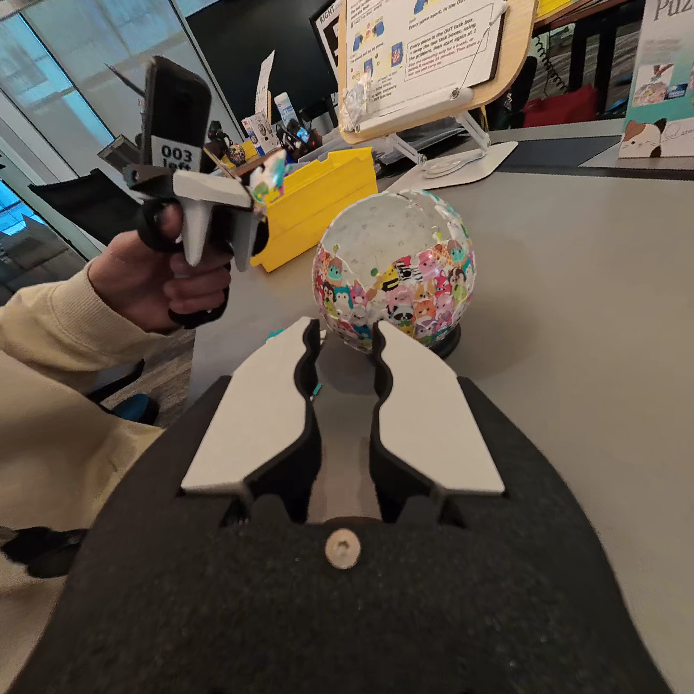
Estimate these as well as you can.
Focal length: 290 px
The point at <531, 68> nearer to the lens than the point at <89, 495>? Reply YES or NO.

NO

Report the depth value at the point at <611, 301>. Report lengths in centimeters.

about 22.6 centimetres

Could you check if the point at <274, 134> is closer to the camera than 75 centimetres? Reply YES or NO.

NO

How much distance separates the camera from the point at <671, 492> in centimeters?

about 13.8 centimetres

Depth comparison between the point at <227, 196> and the point at <684, 4>: which is farther?

the point at <684, 4>

